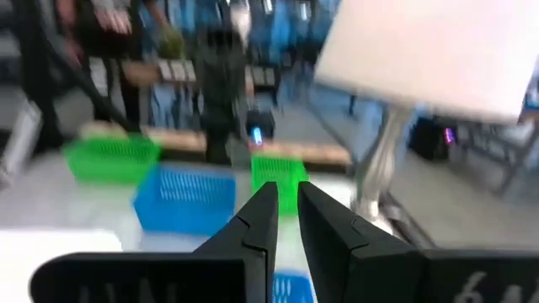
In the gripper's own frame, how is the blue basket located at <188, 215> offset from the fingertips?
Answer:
13.4 cm to the left, 18.1 cm down and 26.2 cm forward
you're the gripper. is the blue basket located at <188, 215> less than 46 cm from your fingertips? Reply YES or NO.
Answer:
YES
